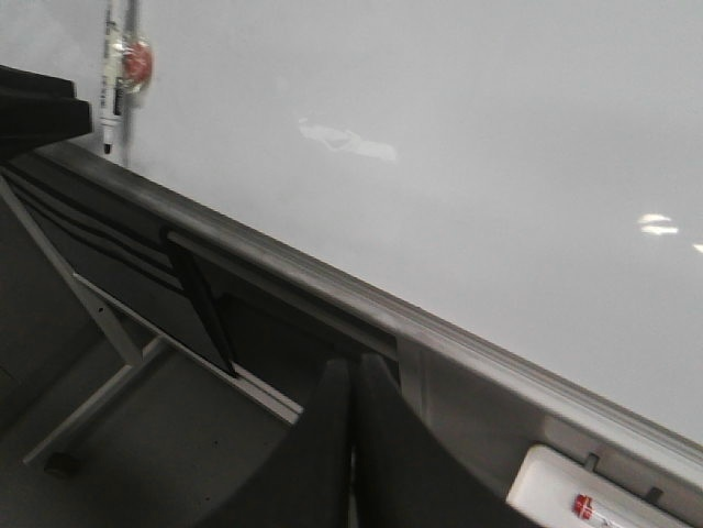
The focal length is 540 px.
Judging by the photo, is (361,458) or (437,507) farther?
(361,458)

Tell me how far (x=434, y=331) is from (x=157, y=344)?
1.12 metres

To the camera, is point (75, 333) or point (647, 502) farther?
point (75, 333)

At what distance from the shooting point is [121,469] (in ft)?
3.97

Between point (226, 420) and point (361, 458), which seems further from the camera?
point (226, 420)

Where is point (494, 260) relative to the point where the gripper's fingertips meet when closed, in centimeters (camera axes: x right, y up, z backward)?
(7.2, 2.8, -16.5)

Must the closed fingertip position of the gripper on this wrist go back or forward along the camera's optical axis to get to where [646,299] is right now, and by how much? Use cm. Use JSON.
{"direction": "forward", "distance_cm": 12.9}

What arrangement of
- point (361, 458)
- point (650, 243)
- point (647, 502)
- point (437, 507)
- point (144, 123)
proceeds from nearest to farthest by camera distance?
point (437, 507)
point (361, 458)
point (650, 243)
point (647, 502)
point (144, 123)

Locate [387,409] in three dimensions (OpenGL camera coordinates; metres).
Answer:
(0.005, -0.026, -0.089)

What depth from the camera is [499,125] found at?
27.5 centimetres

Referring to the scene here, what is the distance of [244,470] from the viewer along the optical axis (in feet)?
3.85

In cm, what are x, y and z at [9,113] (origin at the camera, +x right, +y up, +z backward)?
(-20.7, 8.3, -32.4)

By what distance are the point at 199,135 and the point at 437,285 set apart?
0.21 meters

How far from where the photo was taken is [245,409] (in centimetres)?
124.6

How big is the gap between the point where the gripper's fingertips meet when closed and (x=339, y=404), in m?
0.03

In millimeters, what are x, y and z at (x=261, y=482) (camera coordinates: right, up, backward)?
(-12, -30, -70)

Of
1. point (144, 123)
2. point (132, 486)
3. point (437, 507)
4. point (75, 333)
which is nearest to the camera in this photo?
point (437, 507)

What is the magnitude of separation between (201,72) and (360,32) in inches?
5.24

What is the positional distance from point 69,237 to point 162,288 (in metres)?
0.22

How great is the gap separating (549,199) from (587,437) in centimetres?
11.8

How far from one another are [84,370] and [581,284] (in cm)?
137.9

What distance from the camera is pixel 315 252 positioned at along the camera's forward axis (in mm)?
345

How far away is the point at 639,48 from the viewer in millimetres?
239

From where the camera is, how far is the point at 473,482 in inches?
2.72

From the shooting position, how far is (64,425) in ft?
3.92

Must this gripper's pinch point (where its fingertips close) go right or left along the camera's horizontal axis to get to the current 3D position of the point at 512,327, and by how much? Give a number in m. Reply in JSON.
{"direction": "right", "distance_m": 0.081}

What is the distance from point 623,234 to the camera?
0.25m
